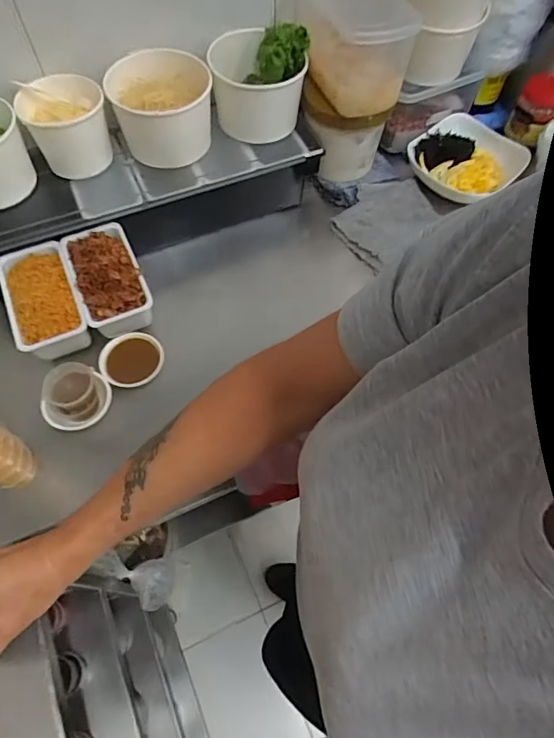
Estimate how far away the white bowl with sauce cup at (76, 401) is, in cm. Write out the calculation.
Edge pixels: (40, 397), (112, 397)
True size ~ 7.9 cm
Apparent size = 112 - 40 = 72 px
Focal length ~ 470 px
Distance = focal length * true size / apparent size = 470 * 7.9 / 72 = 51.6 cm
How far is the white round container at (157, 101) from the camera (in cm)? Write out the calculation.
Edge pixels: (157, 48), (157, 169)
True size ~ 15.2 cm
Apparent size = 169 - 48 = 121 px
Distance = focal length * true size / apparent size = 470 * 15.2 / 121 = 59.0 cm
